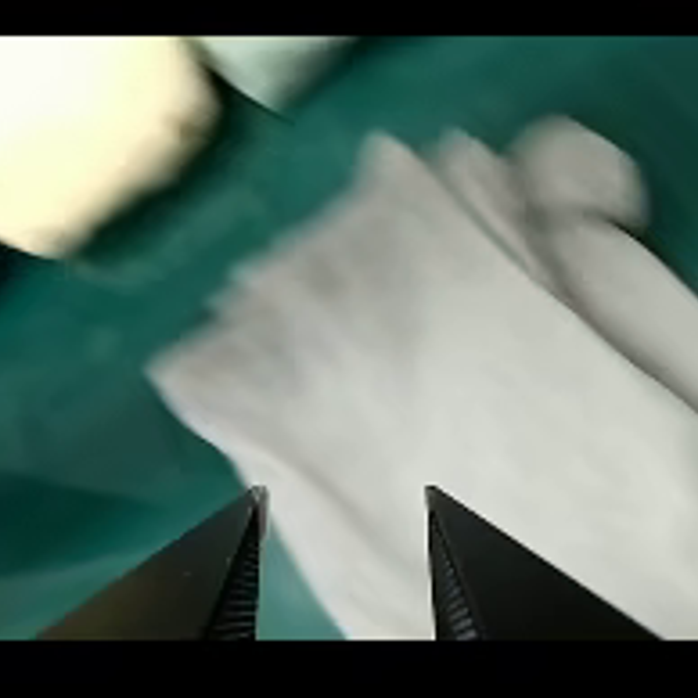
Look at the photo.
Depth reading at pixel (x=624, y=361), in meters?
around 0.308 metres
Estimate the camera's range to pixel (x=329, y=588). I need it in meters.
around 0.341 metres
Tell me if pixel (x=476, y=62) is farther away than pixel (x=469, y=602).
yes
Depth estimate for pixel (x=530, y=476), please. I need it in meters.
around 0.314 metres
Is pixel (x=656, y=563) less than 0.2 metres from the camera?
no
